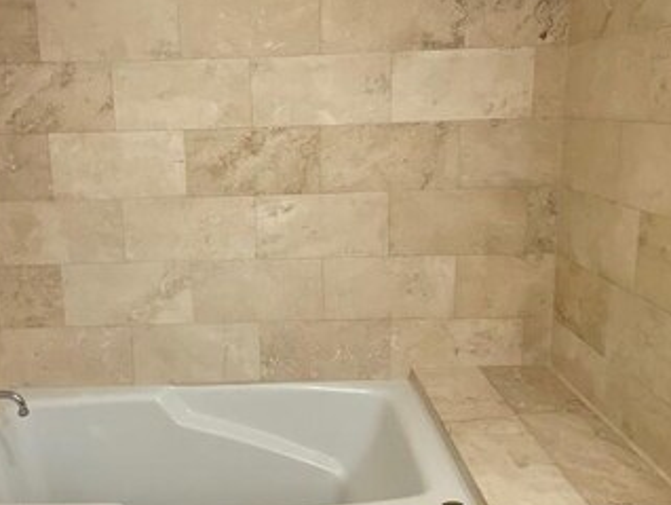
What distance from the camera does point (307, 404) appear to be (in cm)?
231

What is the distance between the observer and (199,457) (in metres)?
2.24

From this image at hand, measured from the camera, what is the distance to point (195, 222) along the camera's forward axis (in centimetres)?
215

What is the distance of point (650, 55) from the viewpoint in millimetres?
1702

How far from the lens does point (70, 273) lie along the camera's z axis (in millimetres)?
2144

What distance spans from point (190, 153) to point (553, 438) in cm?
139

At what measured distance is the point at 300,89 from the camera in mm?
2091

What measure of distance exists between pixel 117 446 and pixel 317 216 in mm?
1077

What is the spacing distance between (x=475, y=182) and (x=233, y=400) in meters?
1.14

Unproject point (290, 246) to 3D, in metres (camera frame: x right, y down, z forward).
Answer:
(-0.17, -0.02, 2.21)

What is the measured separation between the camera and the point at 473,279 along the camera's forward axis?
2321 mm

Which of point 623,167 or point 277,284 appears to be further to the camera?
point 277,284

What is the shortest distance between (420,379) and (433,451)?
40cm

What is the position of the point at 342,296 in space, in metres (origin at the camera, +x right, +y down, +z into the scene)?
(0.01, 0.15, 2.28)

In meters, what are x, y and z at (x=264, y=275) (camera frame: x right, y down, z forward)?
(-0.26, 0.08, 2.23)

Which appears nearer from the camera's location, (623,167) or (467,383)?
(623,167)

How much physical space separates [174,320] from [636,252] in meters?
1.44

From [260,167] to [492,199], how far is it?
799 mm

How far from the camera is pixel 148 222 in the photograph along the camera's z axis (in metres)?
2.13

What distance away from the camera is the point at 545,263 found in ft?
7.66
